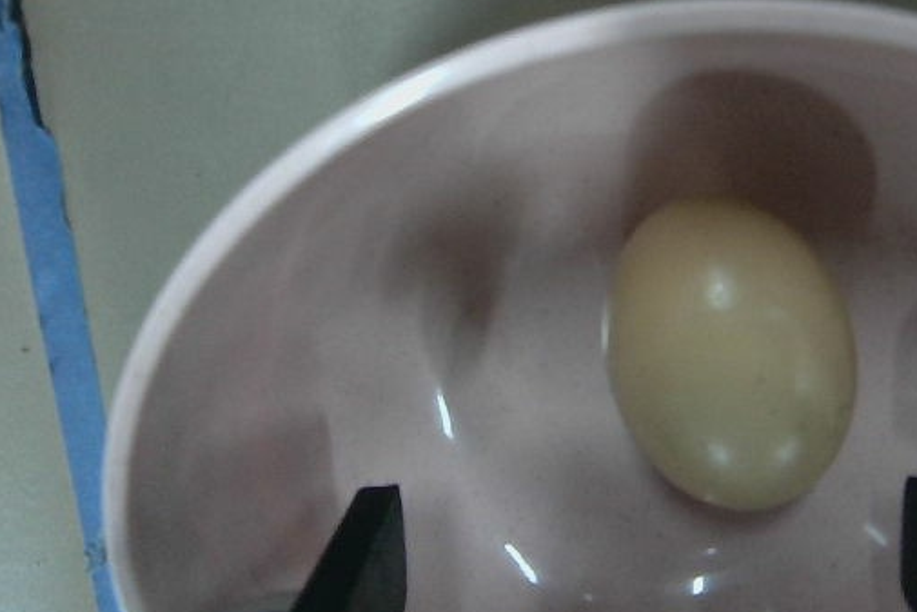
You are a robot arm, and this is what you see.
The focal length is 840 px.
estimated width of the egg:
4.1 cm
measured distance the pink bowl near (231,315) to the egg near (729,351):
7.8 cm
